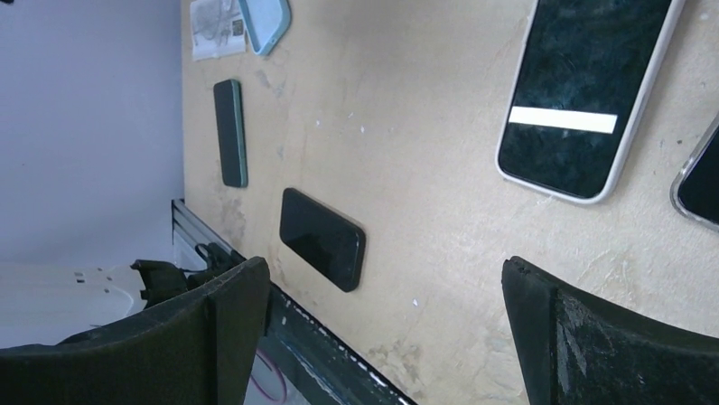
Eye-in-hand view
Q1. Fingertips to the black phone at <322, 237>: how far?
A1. 28.1 centimetres

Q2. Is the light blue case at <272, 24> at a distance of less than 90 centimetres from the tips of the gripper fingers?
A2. yep

